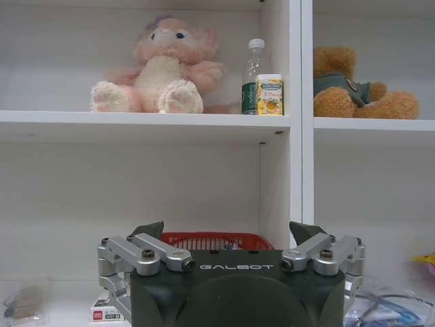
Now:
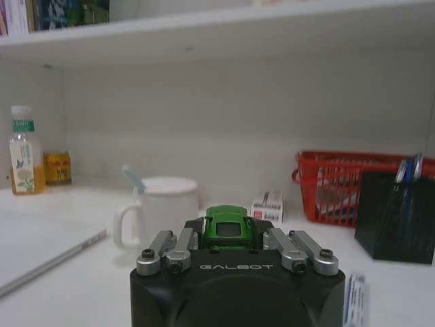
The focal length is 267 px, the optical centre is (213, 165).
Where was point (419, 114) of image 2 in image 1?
[251, 197]
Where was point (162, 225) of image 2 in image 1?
out of view
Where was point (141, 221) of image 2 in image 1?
out of view
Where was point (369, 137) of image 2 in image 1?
[215, 217]
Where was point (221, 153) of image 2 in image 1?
[75, 239]
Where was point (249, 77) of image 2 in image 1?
[104, 161]
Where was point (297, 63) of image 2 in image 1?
[150, 150]
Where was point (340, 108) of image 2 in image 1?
[190, 192]
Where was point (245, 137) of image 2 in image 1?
[101, 221]
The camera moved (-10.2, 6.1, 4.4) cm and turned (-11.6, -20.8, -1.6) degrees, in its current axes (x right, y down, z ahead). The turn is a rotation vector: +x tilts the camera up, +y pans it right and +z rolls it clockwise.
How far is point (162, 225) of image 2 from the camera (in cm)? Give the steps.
Match in image 1: out of view, so can't triangulate
Depth ≈ 33.1 cm
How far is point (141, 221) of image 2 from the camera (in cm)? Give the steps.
Match in image 1: out of view, so can't triangulate
Depth ≈ 33.5 cm
